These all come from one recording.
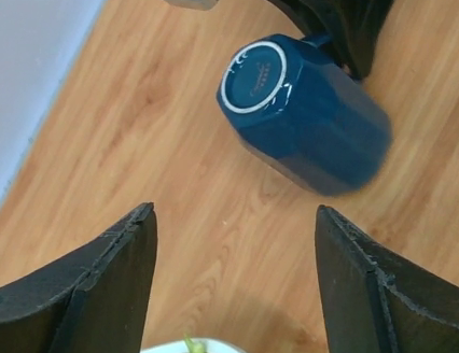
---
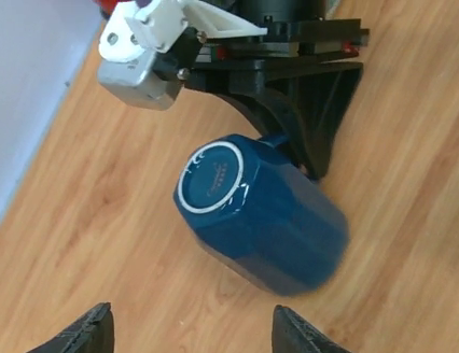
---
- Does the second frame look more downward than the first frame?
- no
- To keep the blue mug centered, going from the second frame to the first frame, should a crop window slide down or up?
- up
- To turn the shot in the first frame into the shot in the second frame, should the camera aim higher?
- yes
